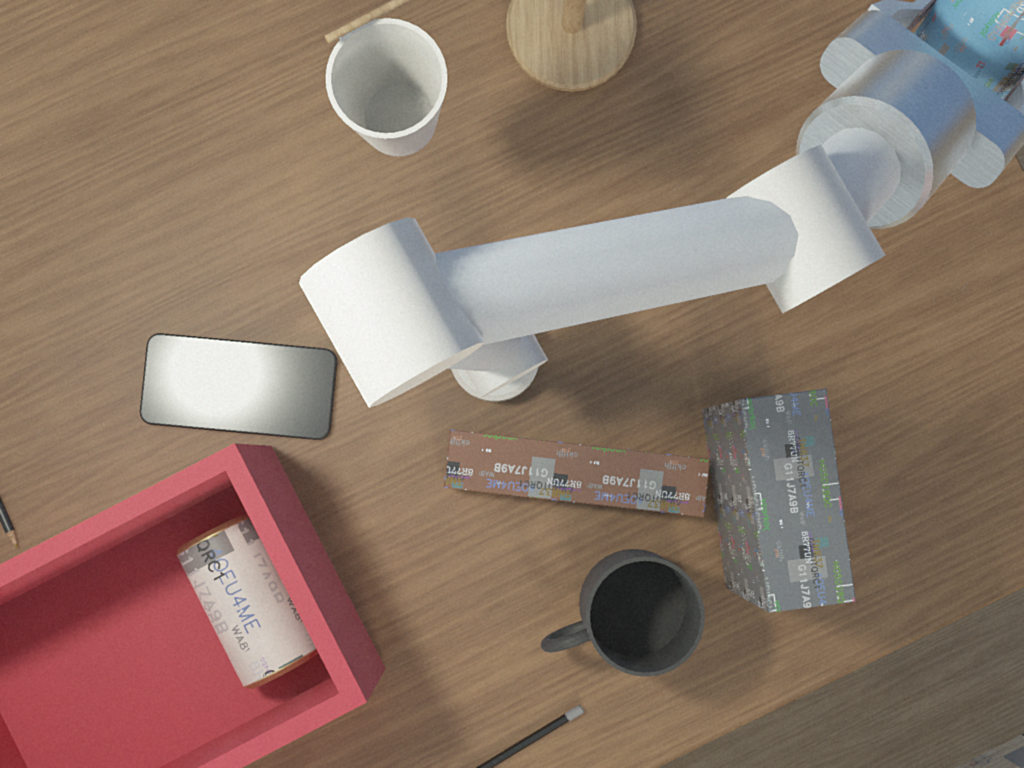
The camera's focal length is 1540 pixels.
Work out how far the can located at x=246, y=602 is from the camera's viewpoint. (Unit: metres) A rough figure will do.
1.2
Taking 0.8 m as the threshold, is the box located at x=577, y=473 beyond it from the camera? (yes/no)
yes
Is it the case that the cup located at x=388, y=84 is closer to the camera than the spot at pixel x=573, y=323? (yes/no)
no
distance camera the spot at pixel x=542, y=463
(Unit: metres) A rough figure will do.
1.2
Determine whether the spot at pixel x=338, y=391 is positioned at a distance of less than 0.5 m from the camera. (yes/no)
no
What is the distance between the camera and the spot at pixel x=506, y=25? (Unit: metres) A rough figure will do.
1.2
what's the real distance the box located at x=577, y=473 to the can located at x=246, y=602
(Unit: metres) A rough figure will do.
0.3
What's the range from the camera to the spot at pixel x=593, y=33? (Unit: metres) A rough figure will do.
1.2
